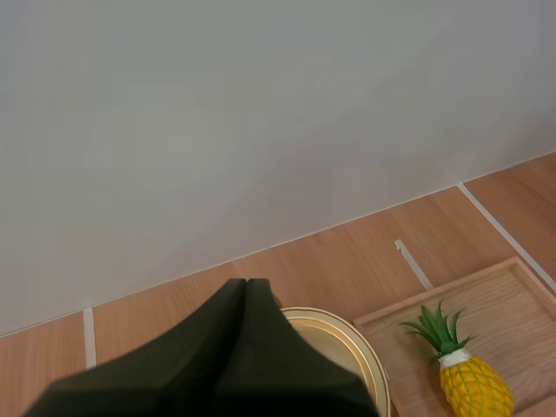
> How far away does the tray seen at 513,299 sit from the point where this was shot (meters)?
0.454
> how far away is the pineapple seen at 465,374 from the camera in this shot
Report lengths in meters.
0.349
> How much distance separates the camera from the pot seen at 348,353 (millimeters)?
353
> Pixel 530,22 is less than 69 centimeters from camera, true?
yes
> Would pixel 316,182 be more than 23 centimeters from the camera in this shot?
yes
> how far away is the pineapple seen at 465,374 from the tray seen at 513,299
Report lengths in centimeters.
16.9
